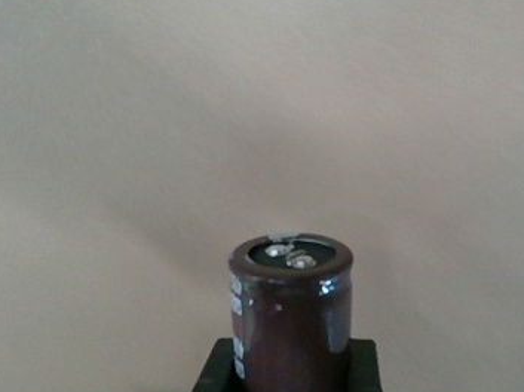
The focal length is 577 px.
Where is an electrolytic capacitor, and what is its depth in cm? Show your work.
Position in the image: (290, 364)
Opposite edges: (235, 369), (348, 369)
Span in pixels = 348 − 235 = 113 px
Actual span ≈ 2.7 cm
Depth = focal length × actual span / span in pixels = 577 × 2.7 / 113 = 13.8 cm
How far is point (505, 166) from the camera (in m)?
0.201
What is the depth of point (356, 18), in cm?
19.4
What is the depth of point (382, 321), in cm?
21.7
